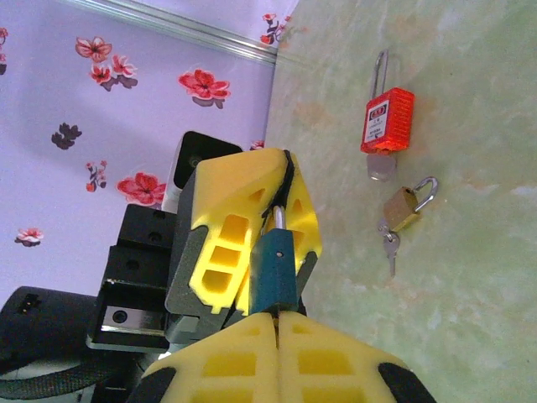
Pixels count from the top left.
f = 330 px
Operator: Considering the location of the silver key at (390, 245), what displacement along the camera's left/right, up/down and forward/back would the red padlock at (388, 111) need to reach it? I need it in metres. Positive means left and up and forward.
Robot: -0.001, -0.105, 0.001
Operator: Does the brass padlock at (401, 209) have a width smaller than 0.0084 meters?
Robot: Nope
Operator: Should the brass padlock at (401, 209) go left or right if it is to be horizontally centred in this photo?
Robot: left
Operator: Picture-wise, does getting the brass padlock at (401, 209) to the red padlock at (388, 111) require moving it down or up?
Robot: up
